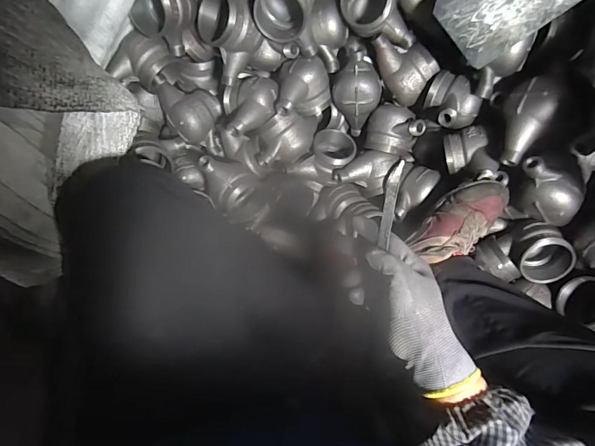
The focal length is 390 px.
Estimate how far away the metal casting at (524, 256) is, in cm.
63.4
